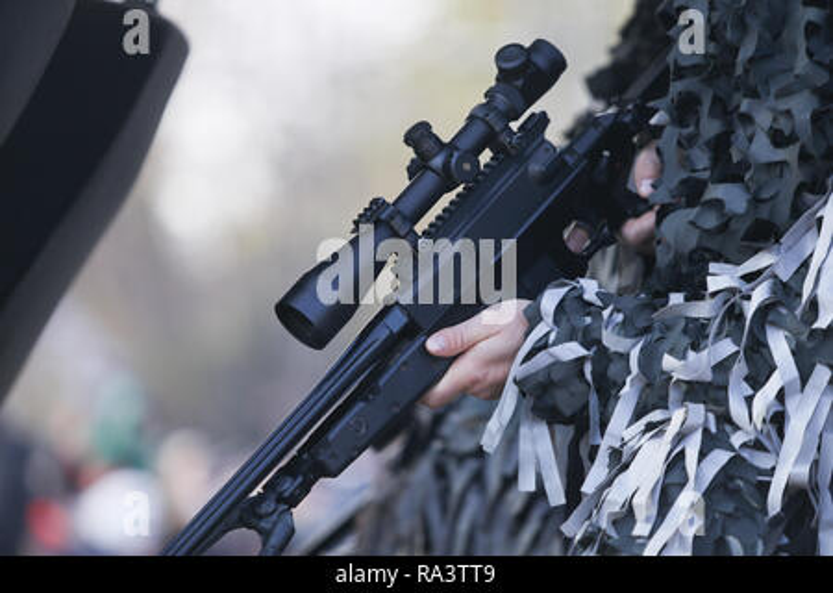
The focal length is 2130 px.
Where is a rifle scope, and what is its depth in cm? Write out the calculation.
Position in the image: (421, 191)
Edge pixels: (291, 332), (550, 43)
Span in pixels = √((550 - 291)² + (332 - 43)²) = 388 px
Actual span ≈ 31.0 cm
Depth = focal length · actual span / span in pixels = 2130 · 31.0 / 388 = 170.2 cm
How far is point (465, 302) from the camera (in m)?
1.714
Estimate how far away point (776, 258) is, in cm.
154.9
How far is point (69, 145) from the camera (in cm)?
181.9
